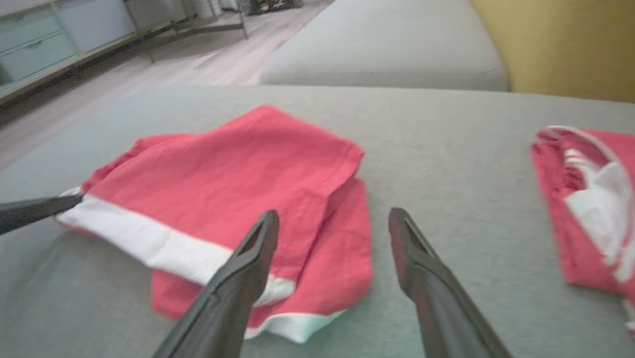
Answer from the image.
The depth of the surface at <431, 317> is 7 cm.
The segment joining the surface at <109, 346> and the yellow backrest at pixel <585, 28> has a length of 69 cm.
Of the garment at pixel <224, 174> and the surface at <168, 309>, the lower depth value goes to the surface at <168, 309>.
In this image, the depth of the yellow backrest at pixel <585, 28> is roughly 39 cm.
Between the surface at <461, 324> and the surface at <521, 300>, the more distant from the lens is the surface at <521, 300>.
